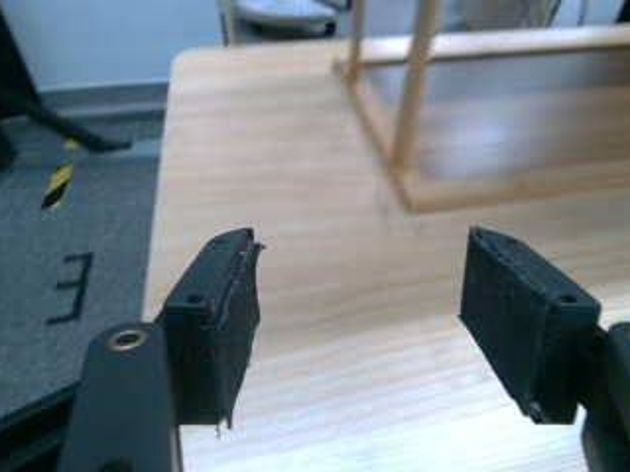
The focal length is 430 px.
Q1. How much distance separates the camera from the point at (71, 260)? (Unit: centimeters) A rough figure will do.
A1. About 107 cm.

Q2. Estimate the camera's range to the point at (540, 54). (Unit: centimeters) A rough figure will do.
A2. About 45 cm.

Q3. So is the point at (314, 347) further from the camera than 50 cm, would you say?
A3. No.

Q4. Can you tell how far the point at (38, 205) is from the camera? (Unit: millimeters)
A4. About 1208 mm.

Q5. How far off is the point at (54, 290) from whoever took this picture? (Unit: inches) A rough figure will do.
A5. About 40 in.

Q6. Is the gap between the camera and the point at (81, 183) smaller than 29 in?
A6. No.

